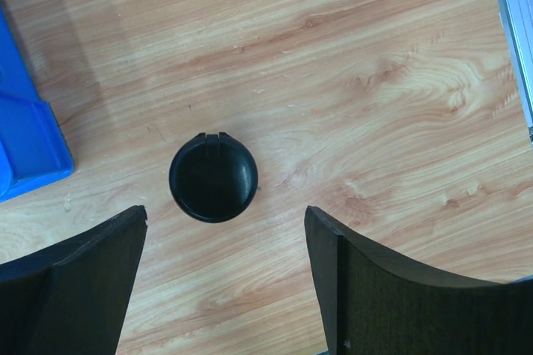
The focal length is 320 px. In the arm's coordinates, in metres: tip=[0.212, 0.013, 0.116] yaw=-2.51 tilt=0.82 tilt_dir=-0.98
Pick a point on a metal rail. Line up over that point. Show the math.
Metal rail: pixel (530, 78)
Going straight down, the gripper lands at: (224, 191)
Gap right in the image: about 0.267 m
Gap up in the image: about 0.096 m
Image right, in the arm's axes = (cos(yaw), sin(yaw)) = (cos(-2.51), sin(-2.51)) = (-0.807, -0.590)
Image up, in the arm's axes = (-sin(yaw), cos(yaw)) = (0.590, -0.807)
Move = gap right * image right + gap up * image up = 0.267 * (-0.807, -0.590) + 0.096 * (0.590, -0.807) = (-0.159, -0.235) m
Goal = tip + move = (0.212, 0.013) + (-0.159, -0.235) = (0.053, -0.222) m
Distance to move = sqrt((-0.159)^2 + (-0.235)^2) = 0.284 m
Lined up to begin with (within 0.02 m)? 0.284 >= 0.02, so no
